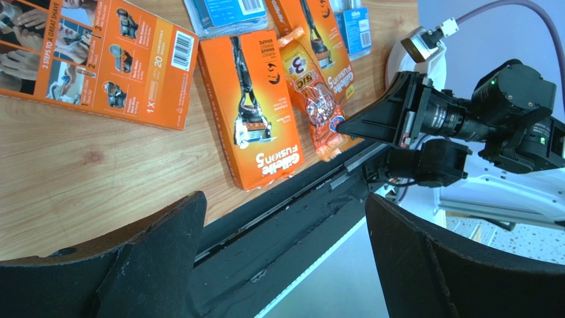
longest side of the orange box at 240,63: 17.9 cm.
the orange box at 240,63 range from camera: 32.7 cm.
